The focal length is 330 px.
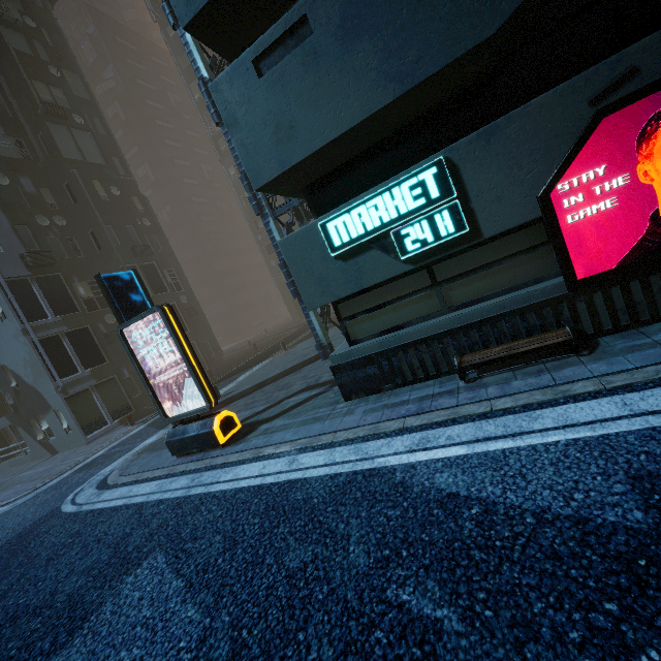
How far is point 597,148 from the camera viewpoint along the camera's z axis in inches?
173

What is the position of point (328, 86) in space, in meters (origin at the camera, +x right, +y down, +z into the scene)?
(-0.02, -3.93, 5.32)

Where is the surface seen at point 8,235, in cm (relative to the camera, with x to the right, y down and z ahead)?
(-1542, -453, 1584)

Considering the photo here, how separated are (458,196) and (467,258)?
107 cm

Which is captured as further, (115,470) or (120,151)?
(120,151)

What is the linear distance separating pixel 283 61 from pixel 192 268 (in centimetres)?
4923

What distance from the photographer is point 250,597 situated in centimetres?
312

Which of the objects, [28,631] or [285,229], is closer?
[28,631]

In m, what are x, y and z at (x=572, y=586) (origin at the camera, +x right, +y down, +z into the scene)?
(1.56, 1.64, 2.12)

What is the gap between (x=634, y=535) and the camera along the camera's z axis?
2254 mm

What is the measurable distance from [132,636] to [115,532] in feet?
9.73

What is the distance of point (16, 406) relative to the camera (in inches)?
677

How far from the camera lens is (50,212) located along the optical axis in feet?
63.1

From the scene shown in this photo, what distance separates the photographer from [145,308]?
11.2m

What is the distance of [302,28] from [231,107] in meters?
1.70

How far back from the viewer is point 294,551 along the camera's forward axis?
11.3 feet

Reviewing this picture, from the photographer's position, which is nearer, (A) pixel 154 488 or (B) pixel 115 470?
(A) pixel 154 488

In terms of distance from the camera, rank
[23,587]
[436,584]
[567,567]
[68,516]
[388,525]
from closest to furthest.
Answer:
1. [567,567]
2. [436,584]
3. [388,525]
4. [23,587]
5. [68,516]

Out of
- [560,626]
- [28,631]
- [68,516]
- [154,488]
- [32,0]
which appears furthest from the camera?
[32,0]

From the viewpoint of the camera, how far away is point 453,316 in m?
5.64

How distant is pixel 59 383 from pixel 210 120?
105 ft

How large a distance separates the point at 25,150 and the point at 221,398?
785 inches

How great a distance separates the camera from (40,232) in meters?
17.1
